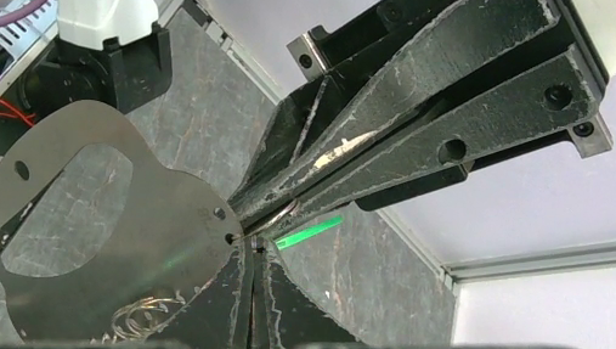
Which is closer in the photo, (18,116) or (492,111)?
(492,111)

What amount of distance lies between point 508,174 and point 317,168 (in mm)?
730

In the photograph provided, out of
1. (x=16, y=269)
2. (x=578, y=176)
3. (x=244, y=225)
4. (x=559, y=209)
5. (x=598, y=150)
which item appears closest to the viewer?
(x=244, y=225)

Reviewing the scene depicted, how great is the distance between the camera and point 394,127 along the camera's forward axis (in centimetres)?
16.5

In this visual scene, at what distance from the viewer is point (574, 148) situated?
758 mm

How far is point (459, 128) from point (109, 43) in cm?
29.2

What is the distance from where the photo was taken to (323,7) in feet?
2.277

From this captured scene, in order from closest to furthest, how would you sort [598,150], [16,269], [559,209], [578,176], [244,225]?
[244,225] → [598,150] → [16,269] → [578,176] → [559,209]

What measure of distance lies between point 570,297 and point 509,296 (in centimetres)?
10.1

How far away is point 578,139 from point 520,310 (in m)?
0.833

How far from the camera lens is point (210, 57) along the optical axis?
26.19 inches

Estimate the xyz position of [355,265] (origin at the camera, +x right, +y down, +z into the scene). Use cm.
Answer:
(6.8, 13.5, 78.1)

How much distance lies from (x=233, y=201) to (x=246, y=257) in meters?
0.042

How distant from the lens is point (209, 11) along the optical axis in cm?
70.8

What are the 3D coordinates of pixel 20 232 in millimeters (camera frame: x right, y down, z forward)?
(-252, 51, 435)

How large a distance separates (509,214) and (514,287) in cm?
15.6

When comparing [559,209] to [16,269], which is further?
[559,209]

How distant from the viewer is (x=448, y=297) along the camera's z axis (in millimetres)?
963

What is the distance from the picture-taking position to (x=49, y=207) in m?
0.460

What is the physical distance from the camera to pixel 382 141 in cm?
16.6

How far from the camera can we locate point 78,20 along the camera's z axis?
0.365 meters

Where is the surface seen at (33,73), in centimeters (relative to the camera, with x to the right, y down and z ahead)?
(-23.5, -8.7, 43.1)

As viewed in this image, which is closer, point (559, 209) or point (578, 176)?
point (578, 176)
